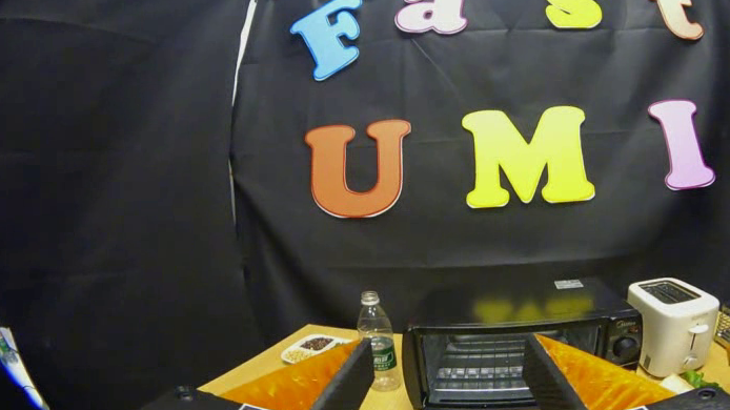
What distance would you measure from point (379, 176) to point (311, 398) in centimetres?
81.7

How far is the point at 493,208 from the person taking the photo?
780 mm

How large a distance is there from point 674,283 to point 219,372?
1.170 metres

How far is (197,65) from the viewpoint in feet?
2.877

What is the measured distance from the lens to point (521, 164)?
2.511ft

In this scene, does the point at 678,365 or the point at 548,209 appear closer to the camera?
the point at 678,365

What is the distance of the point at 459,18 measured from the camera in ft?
2.777

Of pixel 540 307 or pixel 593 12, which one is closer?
pixel 540 307

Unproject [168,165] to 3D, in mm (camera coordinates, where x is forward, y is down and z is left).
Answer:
(818, -115, 558)

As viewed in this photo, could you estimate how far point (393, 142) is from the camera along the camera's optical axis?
88.5 cm

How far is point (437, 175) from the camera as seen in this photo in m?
0.839

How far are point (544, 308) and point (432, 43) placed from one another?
84.9 centimetres

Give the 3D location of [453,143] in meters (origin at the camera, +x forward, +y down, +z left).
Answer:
(0.831, -0.181, -0.224)

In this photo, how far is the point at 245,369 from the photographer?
0.590 m

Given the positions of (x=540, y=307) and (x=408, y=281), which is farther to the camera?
(x=408, y=281)

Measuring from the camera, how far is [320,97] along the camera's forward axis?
97.5 cm

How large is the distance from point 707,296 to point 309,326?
0.906 m
